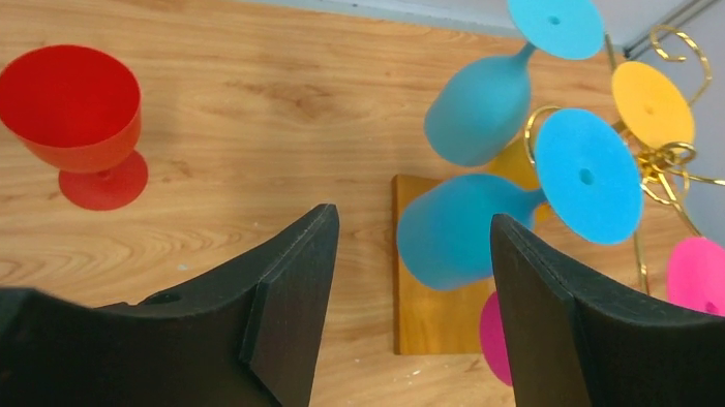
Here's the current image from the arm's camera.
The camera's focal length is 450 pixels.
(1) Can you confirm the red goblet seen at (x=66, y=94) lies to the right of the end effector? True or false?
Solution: False
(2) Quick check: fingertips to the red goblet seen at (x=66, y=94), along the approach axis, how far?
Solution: 6.9 in
